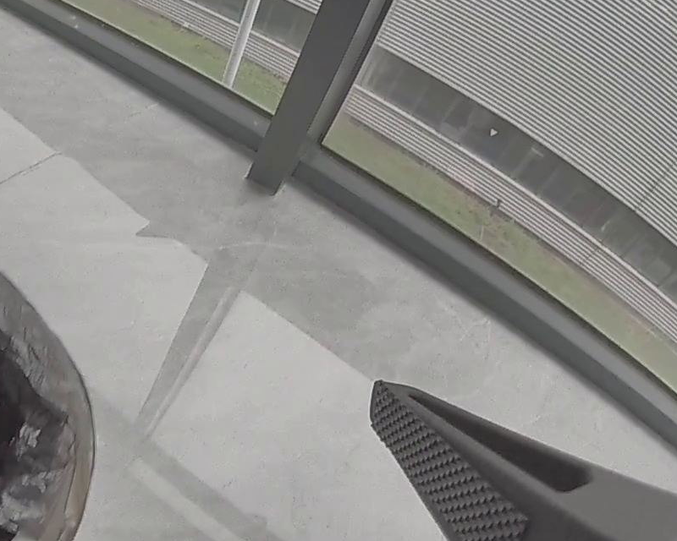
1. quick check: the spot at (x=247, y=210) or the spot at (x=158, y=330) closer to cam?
the spot at (x=158, y=330)
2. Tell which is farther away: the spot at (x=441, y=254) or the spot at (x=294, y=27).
the spot at (x=441, y=254)
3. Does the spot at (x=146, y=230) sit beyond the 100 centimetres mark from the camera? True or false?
false
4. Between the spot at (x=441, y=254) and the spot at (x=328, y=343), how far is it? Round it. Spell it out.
twenty-seven centimetres
